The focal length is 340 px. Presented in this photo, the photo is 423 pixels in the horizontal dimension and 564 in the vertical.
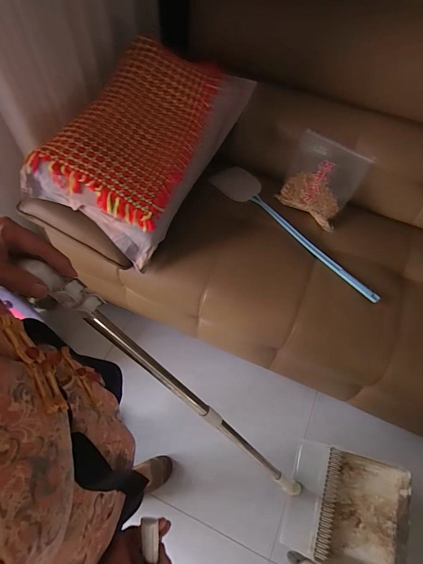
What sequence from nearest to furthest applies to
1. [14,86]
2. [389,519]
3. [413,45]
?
[389,519]
[14,86]
[413,45]

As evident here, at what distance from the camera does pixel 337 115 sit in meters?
1.115

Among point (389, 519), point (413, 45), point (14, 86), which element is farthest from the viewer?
point (413, 45)

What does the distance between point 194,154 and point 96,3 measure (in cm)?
59.0

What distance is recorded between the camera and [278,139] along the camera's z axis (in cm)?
120.4

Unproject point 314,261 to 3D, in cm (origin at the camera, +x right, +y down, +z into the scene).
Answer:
(31.5, -6.2, 103.3)

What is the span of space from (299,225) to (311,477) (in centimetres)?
83.2

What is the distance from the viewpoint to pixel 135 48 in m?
1.098

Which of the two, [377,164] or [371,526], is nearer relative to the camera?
[371,526]

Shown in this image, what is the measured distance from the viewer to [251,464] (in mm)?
1123

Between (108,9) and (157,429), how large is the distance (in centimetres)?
152.5

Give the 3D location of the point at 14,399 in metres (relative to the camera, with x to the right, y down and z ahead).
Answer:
(-0.135, 0.080, 0.231)

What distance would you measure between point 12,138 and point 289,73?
1040 millimetres

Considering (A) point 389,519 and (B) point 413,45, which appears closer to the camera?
(A) point 389,519

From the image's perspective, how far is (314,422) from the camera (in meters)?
1.312

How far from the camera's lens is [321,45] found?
46.38 inches

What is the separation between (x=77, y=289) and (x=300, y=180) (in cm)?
95.8

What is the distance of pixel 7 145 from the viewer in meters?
1.027

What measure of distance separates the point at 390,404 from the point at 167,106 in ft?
3.806

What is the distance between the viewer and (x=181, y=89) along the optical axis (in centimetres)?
108.6

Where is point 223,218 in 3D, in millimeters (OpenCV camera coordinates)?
(38, -208, 1098)

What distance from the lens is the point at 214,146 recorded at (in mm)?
1088
